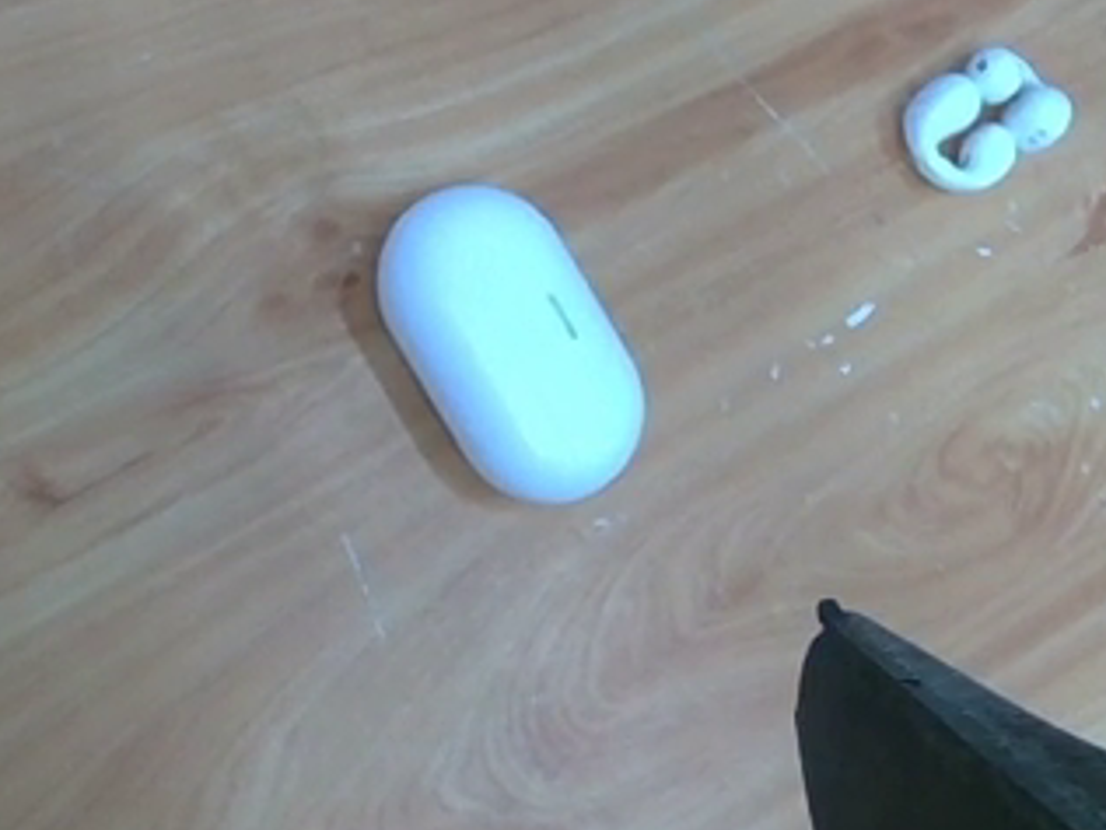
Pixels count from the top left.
- I'm curious how long the small white charging case seen at <488, 302> is. (Unit: cm) Roughly is fine. Say it as you would aloud.
- Seven centimetres.
- How far does the camera sit from the small white charging case seen at <488, 302>? (Unit: cm) Roughly is fine. Say it as you would aloud.
- Twenty-nine centimetres.
- Planning a pinch grasp on the small white charging case seen at <488, 302>: how wide is it? (Unit: cm) Roughly is fine. Say it as you would aloud.
- Four centimetres.
